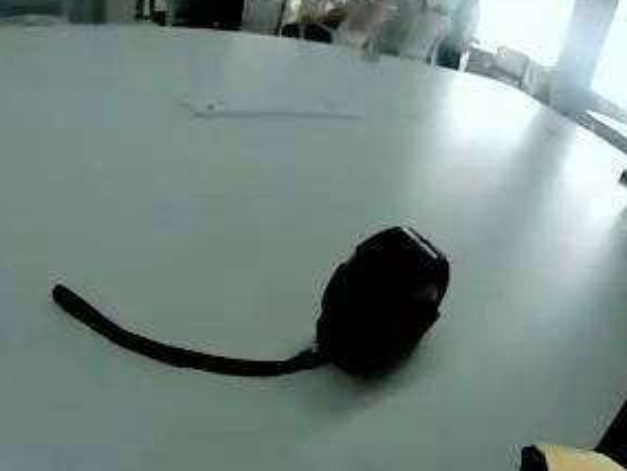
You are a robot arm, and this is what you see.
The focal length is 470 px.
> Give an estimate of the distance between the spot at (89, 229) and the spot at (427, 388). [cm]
28.1 centimeters.
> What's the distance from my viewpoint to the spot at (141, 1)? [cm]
275.3 centimeters.
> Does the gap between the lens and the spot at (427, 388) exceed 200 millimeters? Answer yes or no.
Yes.
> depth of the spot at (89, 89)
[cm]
58.9 centimeters.
